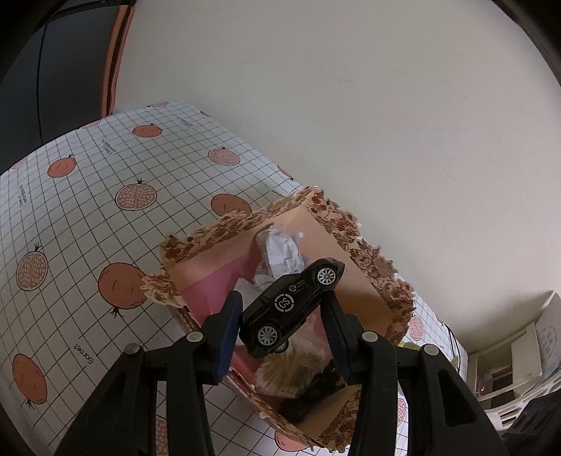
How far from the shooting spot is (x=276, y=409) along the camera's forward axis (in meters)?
0.20

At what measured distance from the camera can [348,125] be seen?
0.41 m

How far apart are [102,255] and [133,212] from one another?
3.31 inches

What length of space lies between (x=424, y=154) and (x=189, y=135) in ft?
1.73

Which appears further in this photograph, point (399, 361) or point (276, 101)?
point (276, 101)

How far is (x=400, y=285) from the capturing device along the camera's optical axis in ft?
0.86

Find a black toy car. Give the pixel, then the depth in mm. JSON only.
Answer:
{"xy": [291, 305], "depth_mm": 104}

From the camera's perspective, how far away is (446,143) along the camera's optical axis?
316 millimetres

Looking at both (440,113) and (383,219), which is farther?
(383,219)

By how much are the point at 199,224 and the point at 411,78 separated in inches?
19.86

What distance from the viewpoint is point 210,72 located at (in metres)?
0.47

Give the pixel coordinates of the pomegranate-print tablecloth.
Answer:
(88, 210)

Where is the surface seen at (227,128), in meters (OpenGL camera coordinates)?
(-0.150, 0.320, -0.544)

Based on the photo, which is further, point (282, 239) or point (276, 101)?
point (276, 101)

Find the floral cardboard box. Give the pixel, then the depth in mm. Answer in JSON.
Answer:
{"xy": [365, 246], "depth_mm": 283}

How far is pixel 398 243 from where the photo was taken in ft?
1.57

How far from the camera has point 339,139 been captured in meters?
0.43

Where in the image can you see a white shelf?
(519, 351)

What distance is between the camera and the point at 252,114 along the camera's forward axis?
492 millimetres

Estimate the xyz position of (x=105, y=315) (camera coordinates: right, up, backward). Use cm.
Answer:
(-20.4, -8.8, -17.9)

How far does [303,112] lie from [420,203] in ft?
1.13
